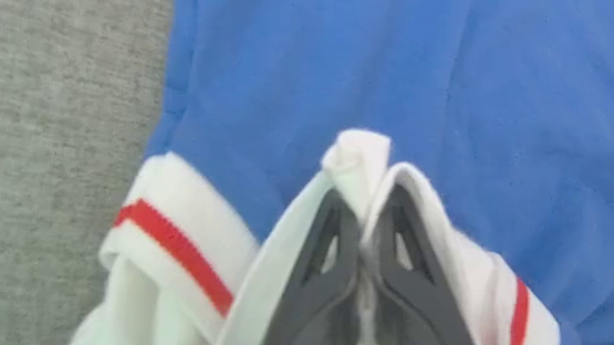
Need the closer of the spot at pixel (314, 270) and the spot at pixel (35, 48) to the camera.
The spot at pixel (314, 270).

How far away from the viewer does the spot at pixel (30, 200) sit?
~11 cm.

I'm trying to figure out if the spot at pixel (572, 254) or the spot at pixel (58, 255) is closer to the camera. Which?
The spot at pixel (58, 255).

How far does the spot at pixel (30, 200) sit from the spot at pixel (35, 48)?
~3 cm.

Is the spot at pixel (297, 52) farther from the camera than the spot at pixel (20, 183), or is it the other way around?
The spot at pixel (297, 52).

